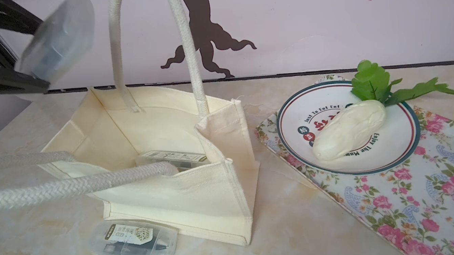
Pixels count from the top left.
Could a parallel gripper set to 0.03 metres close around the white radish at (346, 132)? Nope.
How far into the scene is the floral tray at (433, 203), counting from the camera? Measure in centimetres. 28.0 centimetres.
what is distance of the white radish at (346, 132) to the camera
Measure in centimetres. 31.3 centimetres.
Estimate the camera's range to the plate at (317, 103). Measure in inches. 16.4 inches.
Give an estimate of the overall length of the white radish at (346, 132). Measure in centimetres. 12.5 centimetres.
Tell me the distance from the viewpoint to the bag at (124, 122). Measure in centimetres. 34.3 centimetres.
